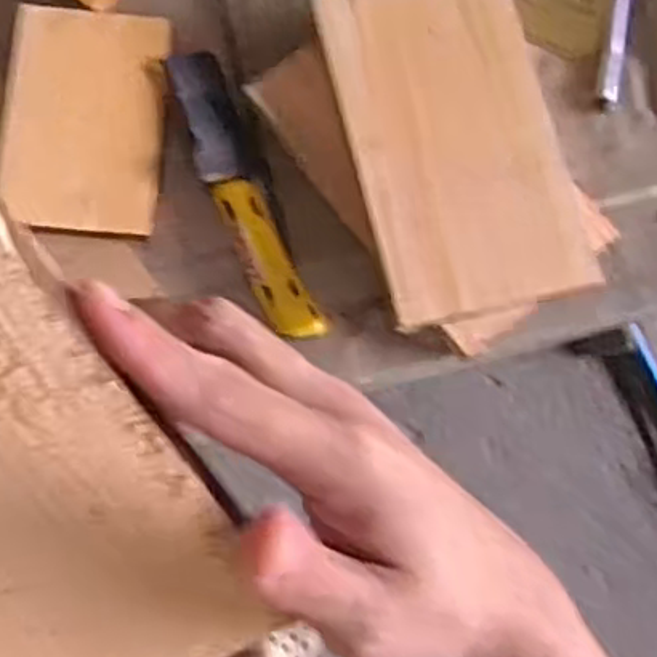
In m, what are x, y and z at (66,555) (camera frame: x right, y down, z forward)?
(-0.077, 0.065, 0.289)

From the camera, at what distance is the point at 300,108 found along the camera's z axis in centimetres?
69.7

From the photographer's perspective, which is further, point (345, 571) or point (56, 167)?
point (56, 167)

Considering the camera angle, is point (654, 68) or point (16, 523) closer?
point (16, 523)

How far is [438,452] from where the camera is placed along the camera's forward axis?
4.859 feet

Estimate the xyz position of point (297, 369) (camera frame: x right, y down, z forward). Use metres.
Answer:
(-0.010, 0.012, 0.303)

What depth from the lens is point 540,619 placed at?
322mm

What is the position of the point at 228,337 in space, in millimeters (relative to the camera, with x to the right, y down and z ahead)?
(-31, 2, 297)

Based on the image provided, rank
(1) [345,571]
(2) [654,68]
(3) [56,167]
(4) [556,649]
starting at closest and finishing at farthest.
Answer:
(1) [345,571] → (4) [556,649] → (3) [56,167] → (2) [654,68]

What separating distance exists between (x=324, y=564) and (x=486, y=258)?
445mm

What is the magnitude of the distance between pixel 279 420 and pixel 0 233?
9.1 cm

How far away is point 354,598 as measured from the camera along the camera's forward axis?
274mm

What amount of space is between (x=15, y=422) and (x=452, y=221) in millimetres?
473

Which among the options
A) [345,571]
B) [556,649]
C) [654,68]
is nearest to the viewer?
[345,571]

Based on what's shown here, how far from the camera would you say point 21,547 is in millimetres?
283

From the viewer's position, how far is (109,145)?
683mm

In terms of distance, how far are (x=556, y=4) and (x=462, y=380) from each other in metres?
0.804

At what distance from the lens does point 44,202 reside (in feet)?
2.190

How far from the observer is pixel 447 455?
1.485 metres

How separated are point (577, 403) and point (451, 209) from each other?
872mm

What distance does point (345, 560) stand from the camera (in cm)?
27.5

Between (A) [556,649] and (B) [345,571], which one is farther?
(A) [556,649]

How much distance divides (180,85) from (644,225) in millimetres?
362
